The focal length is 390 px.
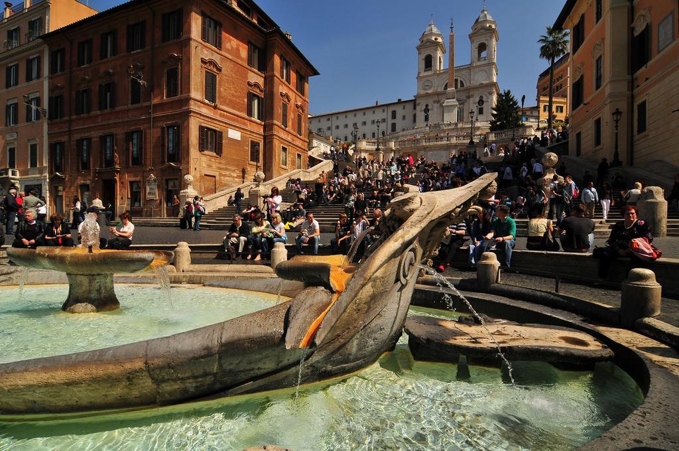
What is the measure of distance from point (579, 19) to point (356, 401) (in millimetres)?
32534

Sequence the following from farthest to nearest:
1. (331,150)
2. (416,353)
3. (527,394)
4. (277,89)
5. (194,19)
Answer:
(331,150), (277,89), (194,19), (416,353), (527,394)

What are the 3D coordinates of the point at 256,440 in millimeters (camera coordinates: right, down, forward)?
(-500, 1293, 2334)

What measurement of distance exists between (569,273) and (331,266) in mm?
5885

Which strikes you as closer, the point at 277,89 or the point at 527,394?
the point at 527,394

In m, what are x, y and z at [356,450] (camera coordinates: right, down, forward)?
(0.10, 1.32, 2.28)

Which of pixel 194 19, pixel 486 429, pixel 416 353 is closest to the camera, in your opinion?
pixel 486 429

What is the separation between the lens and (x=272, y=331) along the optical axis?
2660 mm

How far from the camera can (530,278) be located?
742cm

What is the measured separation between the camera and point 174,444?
2287mm

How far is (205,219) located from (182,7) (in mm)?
16062

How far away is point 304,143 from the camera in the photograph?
39.5 meters

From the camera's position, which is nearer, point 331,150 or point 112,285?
point 112,285

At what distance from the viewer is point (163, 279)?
599 cm

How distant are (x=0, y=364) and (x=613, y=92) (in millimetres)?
25960

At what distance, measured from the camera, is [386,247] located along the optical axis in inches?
119

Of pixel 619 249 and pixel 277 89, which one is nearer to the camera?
pixel 619 249

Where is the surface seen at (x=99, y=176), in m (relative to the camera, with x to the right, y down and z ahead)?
(-18.91, -3.83, 30.56)

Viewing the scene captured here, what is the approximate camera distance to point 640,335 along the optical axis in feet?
12.0

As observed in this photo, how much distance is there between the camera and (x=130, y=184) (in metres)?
29.4

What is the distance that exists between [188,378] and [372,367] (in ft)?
5.09

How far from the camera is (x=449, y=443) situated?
7.65ft

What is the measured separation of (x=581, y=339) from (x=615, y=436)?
1795 millimetres
